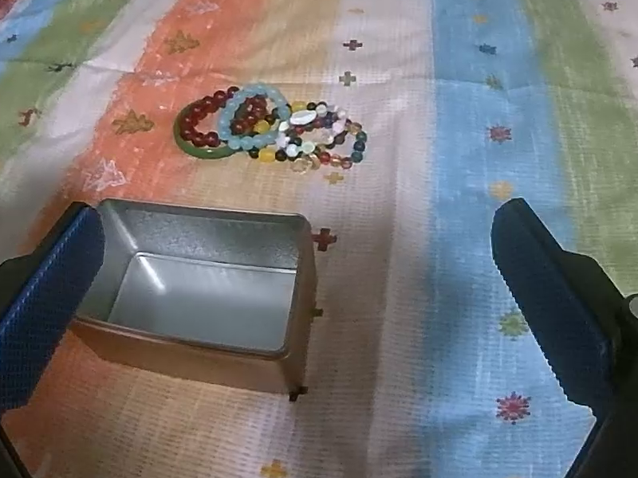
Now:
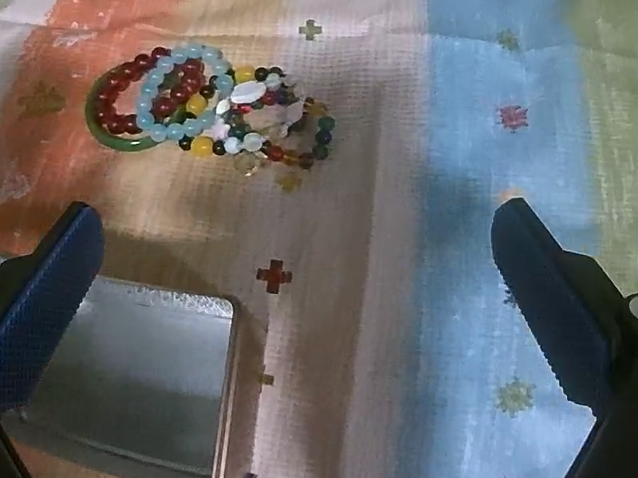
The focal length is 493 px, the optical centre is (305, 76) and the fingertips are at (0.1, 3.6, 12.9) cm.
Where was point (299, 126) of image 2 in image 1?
[341, 139]
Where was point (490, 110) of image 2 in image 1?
[481, 128]
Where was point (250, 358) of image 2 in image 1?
[308, 293]
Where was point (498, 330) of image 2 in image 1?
[495, 273]
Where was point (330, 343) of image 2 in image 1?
[366, 284]
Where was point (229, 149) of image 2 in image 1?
[289, 153]
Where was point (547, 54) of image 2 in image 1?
[525, 91]
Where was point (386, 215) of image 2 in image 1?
[406, 197]
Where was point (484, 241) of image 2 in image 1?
[480, 214]
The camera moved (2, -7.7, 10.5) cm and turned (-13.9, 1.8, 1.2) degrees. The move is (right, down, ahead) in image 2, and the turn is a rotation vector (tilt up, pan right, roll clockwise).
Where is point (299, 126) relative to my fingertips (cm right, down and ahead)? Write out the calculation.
Match in image 1: (341, 139)
Lens distortion: small
Corrected for the turn = (341, 139) rotated by (13.9, -1.8, -1.2) degrees = (325, 18)
Parallax in y = 18 - 126 = -108 px
Pixels from centre = 18 - 76 = -58 px
Depth = (focal length * move down - pixels from centre * move ahead) / parallax = (493 * (-7.7) - (-58) * 10.5) / (-108) = (-3796.1 - (-609)) / (-108) = -3187.1 / (-108) = 29.5 cm
Right of the camera = (x - centre x) * depth / focal length = (299 - 305) * 29.5 / 493 = -0.4 cm
Down from the camera = (y - centre y) * depth / focal length = (126 - 76) * 29.5 / 493 = 3.0 cm
Offset = (right, down, depth) - fingertips = (-0.4, 3.0, 29.5) - (0.1, 3.6, 12.9) = (-0.5, -0.6, 16.6) cm
Is that point where the fingertips would close? no
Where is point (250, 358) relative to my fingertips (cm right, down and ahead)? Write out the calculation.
Match in image 1: (308, 293)
Lens distortion: too large to triangulate
Estimated depth: about 19.7 cm
Right of the camera: about -2.5 cm
Down from the camera: about 12.9 cm
Offset = (right, down, depth) - fingertips = (-2.5, 12.9, 19.7) - (0.1, 3.6, 12.9) = (-2.6, 9.3, 6.8) cm
Is that point where the fingertips would close? no
